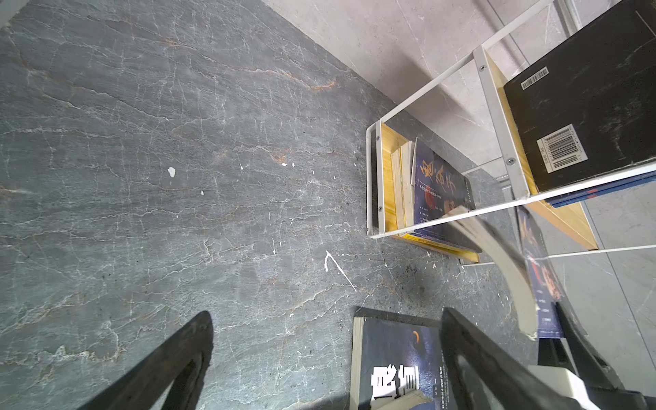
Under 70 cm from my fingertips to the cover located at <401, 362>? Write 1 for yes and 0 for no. 1
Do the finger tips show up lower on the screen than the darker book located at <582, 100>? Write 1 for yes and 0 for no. 1
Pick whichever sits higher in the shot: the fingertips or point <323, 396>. the fingertips
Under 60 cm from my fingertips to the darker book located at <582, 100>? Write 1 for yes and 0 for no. 1
